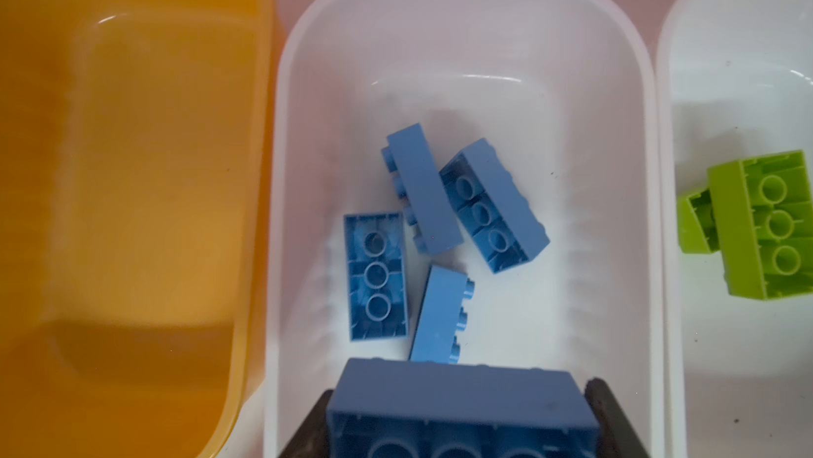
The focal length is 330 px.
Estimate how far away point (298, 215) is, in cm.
14.8
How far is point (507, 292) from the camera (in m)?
0.199
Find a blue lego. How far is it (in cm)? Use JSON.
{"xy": [459, 443], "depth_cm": 7.4}
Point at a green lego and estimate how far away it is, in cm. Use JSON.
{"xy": [761, 195], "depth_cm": 15.9}
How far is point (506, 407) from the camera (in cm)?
7.7
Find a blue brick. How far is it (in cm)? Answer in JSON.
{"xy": [409, 160], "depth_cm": 17.2}
